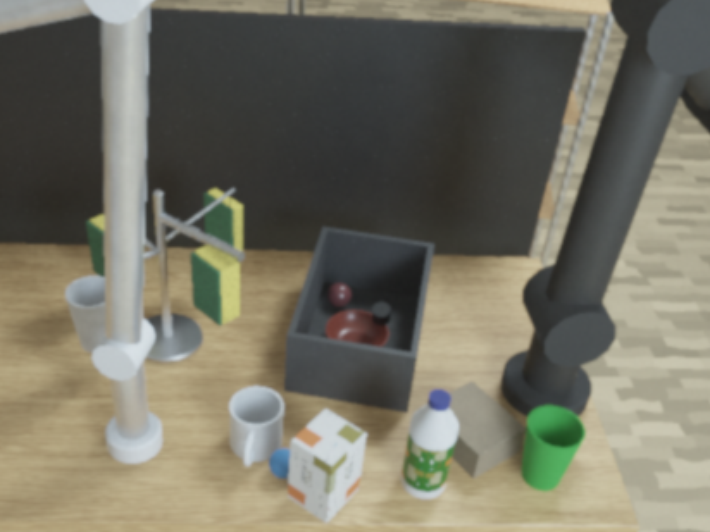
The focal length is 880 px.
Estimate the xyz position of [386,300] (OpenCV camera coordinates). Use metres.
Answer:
(0.059, 0.064, 1.604)

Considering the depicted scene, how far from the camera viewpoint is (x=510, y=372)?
1432 mm

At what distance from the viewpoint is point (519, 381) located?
1.42 m

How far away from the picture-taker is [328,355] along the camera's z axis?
4.404 feet

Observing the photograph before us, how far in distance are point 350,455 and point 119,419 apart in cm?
33.5

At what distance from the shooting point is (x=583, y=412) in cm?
141.8

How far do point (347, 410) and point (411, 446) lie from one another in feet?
0.62

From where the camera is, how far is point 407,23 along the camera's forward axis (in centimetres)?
153.4

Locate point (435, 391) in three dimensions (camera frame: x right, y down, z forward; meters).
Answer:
(0.108, 0.170, 1.186)

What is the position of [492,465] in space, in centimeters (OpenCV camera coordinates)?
(20.4, 29.8, 130.9)

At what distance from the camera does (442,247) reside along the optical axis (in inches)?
72.10

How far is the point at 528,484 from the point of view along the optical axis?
129.4 centimetres

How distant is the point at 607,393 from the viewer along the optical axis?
2.40 metres

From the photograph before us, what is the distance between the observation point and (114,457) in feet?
4.13
